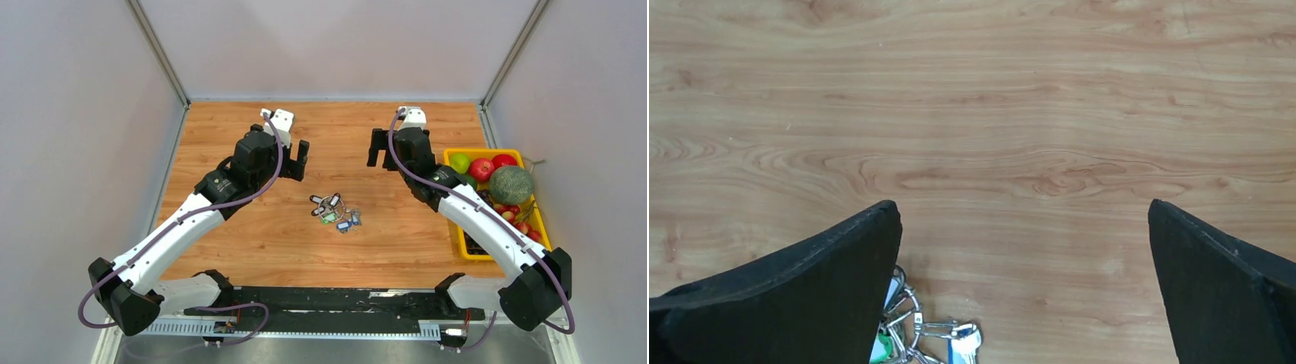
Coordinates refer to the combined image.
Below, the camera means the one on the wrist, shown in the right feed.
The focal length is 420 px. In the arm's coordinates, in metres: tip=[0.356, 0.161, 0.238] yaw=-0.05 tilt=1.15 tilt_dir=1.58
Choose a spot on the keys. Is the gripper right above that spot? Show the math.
Keys: at (959, 363)
Going straight down, the gripper lands at: (1054, 248)
Gap right in the image: about -0.081 m
Gap up in the image: about -0.093 m
Image right, in the arm's axes = (cos(yaw), sin(yaw)) = (cos(-0.05), sin(-0.05)) = (0.999, -0.050)
Image up, in the arm's axes = (-sin(yaw), cos(yaw)) = (0.050, 0.999)
Move = gap right * image right + gap up * image up = -0.081 * (0.999, -0.050) + (-0.093) * (0.050, 0.999) = (-0.086, -0.089) m
Goal = tip + move = (0.356, 0.161) + (-0.086, -0.089) = (0.270, 0.072) m
Length of the move = sqrt((-0.086)^2 + (-0.089)^2) = 0.124 m
Lined up (within 0.02 m)? 0.124 >= 0.02, so no
